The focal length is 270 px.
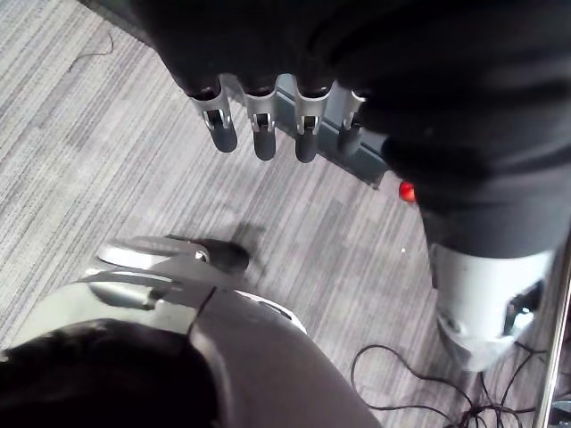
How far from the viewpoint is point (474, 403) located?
71.6cm

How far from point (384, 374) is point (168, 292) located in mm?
668

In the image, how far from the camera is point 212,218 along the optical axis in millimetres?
589

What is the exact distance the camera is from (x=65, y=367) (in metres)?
0.11

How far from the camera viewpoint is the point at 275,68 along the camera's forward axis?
8.3 cm

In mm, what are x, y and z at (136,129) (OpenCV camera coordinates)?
(-324, -191, 563)

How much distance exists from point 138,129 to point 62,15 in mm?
267

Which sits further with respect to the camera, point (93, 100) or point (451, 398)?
point (451, 398)

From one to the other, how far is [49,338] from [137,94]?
0.59 m

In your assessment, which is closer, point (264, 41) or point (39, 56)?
point (264, 41)

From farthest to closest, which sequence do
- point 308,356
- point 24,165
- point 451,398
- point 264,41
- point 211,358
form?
point 451,398, point 24,165, point 308,356, point 211,358, point 264,41

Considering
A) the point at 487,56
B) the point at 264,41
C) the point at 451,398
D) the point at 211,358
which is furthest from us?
the point at 451,398

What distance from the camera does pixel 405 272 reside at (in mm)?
688

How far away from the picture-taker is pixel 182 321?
131mm

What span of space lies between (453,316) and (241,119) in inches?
24.16

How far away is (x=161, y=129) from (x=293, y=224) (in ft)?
1.14

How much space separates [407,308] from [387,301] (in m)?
0.06

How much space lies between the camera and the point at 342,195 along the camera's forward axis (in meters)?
0.66

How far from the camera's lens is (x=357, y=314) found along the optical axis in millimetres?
650

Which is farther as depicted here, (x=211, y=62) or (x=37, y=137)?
(x=37, y=137)

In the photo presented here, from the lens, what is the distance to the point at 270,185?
624mm

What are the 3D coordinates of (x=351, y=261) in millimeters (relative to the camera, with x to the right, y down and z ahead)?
(140, 96, 656)

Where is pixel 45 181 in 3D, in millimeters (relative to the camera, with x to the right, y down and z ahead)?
(-472, -77, 516)
